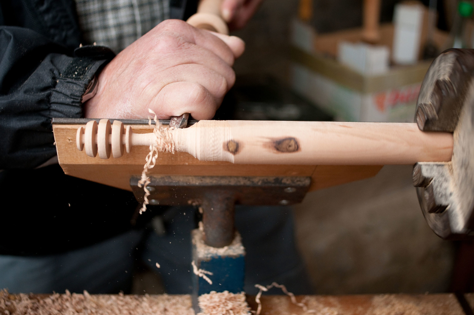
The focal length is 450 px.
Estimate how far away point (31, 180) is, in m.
0.454
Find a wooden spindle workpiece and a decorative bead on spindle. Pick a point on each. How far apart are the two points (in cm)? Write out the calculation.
Wooden spindle workpiece: pixel (284, 142), depth: about 30.7 cm
Decorative bead on spindle: pixel (103, 138), depth: about 30.5 cm
Gap across the image: about 12.3 cm
Depth gap = 30.7 - 30.5 = 0.2 cm
Distance = sqrt(gap across the image^2 + depth gap^2) = sqrt(12.3^2 + 0.2^2) = 12.3 cm
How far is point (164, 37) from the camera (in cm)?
37.7
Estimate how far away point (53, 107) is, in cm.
36.8
